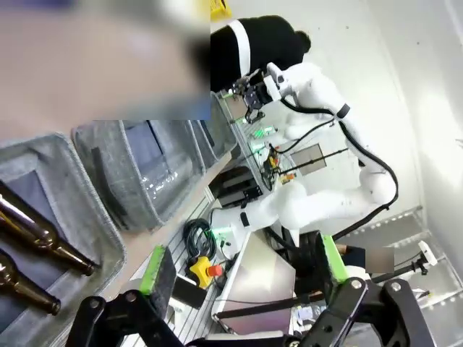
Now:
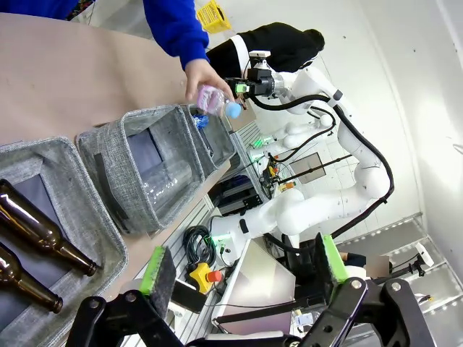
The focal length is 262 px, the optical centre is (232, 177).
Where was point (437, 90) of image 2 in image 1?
[440, 84]
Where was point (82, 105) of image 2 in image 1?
[79, 97]
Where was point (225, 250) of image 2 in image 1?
[225, 243]
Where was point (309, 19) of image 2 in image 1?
[311, 10]
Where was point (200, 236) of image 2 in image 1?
[200, 229]
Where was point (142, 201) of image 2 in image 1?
[142, 197]
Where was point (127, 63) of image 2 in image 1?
[126, 53]
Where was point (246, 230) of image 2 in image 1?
[247, 224]
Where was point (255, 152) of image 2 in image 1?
[255, 143]
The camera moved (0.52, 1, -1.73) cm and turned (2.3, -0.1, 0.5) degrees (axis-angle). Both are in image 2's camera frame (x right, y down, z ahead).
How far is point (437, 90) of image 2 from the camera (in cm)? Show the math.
Same point in image 1: (440, 84)
Lens distortion: too large to triangulate
Estimated depth ≈ 186.8 cm
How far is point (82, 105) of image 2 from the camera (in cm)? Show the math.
Same point in image 1: (79, 97)
Lens distortion: too large to triangulate
Estimated depth ≈ 47.2 cm
